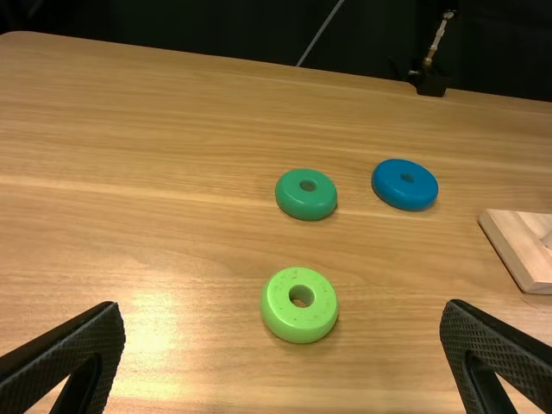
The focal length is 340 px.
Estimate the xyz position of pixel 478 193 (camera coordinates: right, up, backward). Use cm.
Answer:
(22.2, 1.3, -37.2)

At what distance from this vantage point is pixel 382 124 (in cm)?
46.4

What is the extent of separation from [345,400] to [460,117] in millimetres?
471

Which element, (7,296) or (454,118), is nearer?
(7,296)

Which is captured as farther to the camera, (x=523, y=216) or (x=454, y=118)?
(x=454, y=118)

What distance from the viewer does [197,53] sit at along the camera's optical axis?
0.56 meters

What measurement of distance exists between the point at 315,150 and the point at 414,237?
0.493ft

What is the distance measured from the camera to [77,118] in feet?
1.24

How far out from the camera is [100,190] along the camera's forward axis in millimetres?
299

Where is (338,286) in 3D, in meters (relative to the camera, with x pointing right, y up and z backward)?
(0.045, -0.062, -0.257)

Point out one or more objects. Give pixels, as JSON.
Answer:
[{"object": "pale cable", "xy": [320, 30]}]

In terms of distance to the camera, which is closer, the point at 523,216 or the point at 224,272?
the point at 224,272

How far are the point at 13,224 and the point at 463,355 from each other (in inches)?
12.15

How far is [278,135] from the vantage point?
406mm

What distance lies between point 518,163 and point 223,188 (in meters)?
0.39

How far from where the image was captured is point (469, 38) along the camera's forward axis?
0.63 meters

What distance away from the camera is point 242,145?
0.38 metres

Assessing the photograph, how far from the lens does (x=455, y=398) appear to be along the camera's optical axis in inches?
8.12
